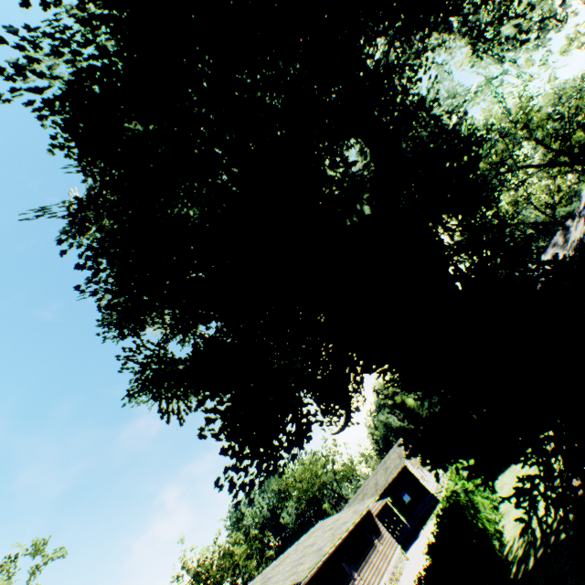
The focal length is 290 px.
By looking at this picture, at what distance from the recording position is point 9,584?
739 inches

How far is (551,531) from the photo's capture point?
9.52m

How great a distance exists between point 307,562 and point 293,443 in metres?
10.7

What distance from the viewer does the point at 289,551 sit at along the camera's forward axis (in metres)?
23.0

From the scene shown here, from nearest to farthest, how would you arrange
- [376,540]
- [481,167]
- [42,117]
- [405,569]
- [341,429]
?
[42,117]
[341,429]
[405,569]
[376,540]
[481,167]

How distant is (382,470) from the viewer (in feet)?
120

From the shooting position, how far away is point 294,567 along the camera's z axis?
1812cm

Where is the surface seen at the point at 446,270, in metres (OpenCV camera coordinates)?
(5.44, -0.79, 10.33)

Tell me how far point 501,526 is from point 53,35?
84.6ft

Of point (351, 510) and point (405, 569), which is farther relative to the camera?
point (351, 510)

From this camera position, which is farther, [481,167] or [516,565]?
[481,167]

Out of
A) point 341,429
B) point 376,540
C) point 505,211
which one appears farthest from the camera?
point 505,211

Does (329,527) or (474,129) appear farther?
(329,527)

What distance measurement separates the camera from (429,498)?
3134 centimetres

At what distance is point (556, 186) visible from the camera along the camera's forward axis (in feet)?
147

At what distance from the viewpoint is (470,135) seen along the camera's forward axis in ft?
55.7

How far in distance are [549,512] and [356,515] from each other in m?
19.9

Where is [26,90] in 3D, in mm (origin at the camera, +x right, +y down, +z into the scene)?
(-9294, -7031, 10203)

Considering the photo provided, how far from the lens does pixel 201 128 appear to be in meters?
15.3

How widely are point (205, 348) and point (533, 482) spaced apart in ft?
44.5

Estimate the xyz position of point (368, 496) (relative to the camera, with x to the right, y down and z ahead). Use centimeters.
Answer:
(907, 2427, 3475)

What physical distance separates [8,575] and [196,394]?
22.8 metres

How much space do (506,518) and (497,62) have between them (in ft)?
65.4
